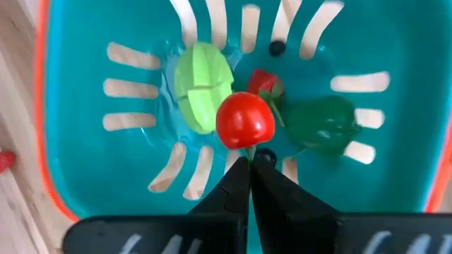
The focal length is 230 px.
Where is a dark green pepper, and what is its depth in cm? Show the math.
Location: (322, 127)
Edges: (287, 134), (356, 121)
Apparent span = √((356 - 287)² + (134 - 121)²) = 70 px
Physical span ≈ 5.1 cm
Distance = focal length · physical span / apparent span = 230 · 5.1 / 70 = 16.8 cm
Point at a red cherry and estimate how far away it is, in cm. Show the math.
Location: (245, 119)
Edges: (216, 127), (270, 111)
Apparent span = √((270 - 216)² + (127 - 111)²) = 56 px
Physical span ≈ 2.6 cm
Distance = focal length · physical span / apparent span = 230 · 2.6 / 56 = 10.7 cm
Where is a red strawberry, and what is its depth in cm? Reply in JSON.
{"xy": [7, 155], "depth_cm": 22.4}
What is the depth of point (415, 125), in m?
0.131
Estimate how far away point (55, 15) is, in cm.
12.1
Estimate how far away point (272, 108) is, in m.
0.180
